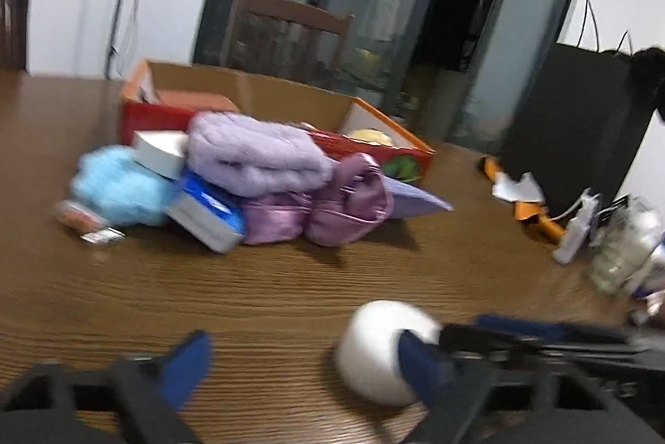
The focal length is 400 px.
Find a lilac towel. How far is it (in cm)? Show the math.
Position in the image: (250, 157)
Edges: (188, 143), (330, 176)
Apparent size = √((330 - 188)² + (176 - 143)²) = 146 px
True size ≈ 11.0 cm
Distance from the camera = focal length × true size / apparent size = 400 × 11.0 / 146 = 30.1 cm
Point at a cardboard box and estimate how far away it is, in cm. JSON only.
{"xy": [402, 159], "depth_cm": 41.3}
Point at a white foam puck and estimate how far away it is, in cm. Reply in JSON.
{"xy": [366, 353], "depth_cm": 20.4}
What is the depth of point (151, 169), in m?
0.284
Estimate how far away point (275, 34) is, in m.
1.343
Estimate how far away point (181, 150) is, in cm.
28.0
